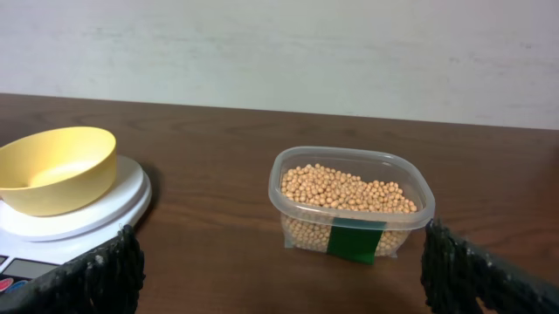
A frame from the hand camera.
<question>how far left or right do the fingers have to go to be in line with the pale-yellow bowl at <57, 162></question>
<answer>left 25.9 cm</answer>
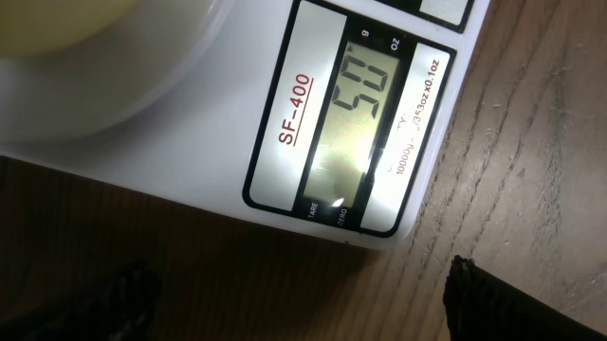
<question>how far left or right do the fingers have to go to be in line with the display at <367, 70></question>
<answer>right 2.1 cm</answer>
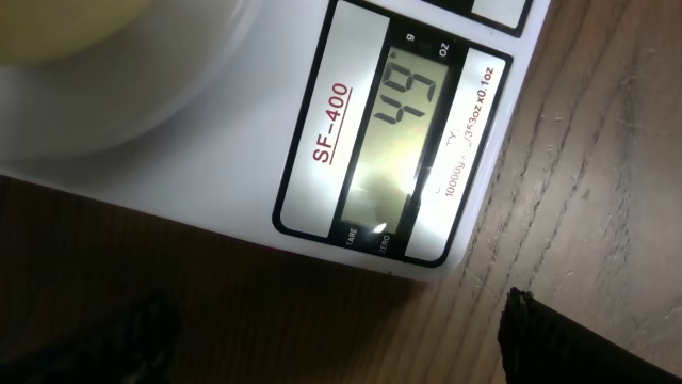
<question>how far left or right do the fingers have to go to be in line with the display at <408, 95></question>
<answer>right 2.0 cm</answer>
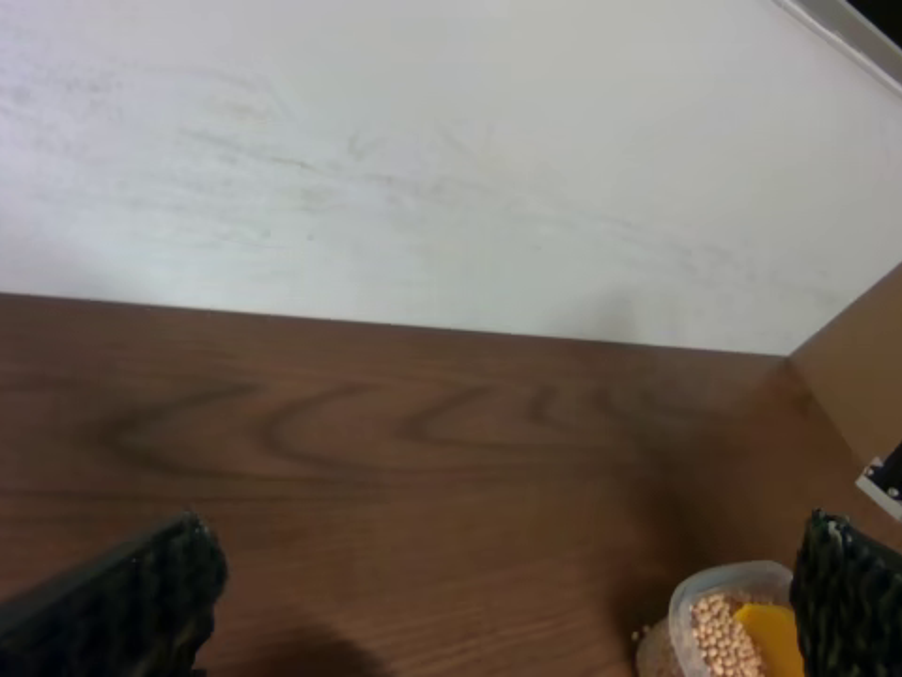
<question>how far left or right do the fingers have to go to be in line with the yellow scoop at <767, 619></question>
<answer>right 18.6 cm</answer>
